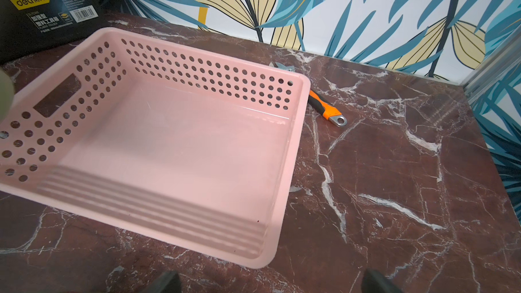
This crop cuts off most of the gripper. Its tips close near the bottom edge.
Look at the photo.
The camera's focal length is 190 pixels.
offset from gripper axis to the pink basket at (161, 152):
Left: 17.3 cm / down: 2.5 cm
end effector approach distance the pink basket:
21.9 cm
